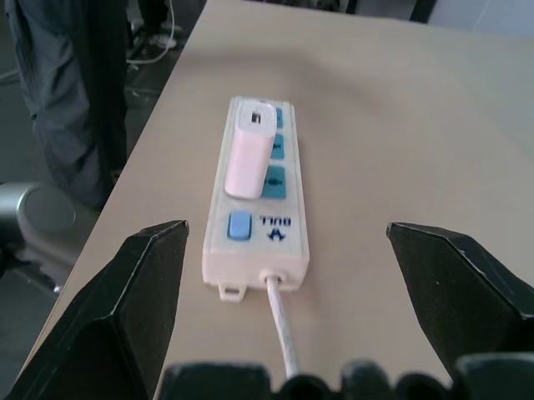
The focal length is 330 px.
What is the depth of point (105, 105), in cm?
83.4
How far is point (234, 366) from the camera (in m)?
0.051
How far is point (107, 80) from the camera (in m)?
0.822
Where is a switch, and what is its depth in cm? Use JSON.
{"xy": [240, 226], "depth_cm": 18.1}
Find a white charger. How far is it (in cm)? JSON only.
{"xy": [253, 149], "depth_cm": 17.8}
